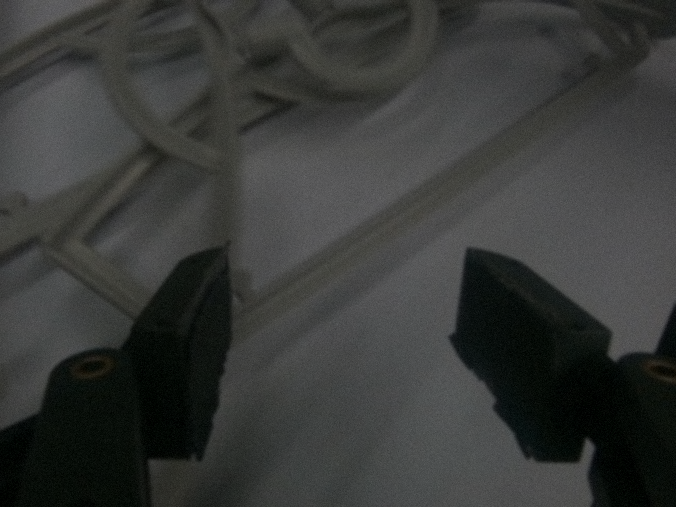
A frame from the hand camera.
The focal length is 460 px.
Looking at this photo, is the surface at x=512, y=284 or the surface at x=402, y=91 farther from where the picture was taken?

the surface at x=402, y=91

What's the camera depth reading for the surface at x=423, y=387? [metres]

0.167 m

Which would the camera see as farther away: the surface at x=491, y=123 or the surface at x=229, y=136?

the surface at x=491, y=123

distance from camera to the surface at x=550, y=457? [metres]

0.077 m

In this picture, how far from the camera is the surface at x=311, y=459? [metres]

0.148 m

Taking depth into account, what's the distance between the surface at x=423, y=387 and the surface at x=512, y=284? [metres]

0.092 m

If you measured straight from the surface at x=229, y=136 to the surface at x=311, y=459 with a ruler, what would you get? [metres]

0.134 m

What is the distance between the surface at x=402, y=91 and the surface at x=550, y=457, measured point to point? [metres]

0.204 m

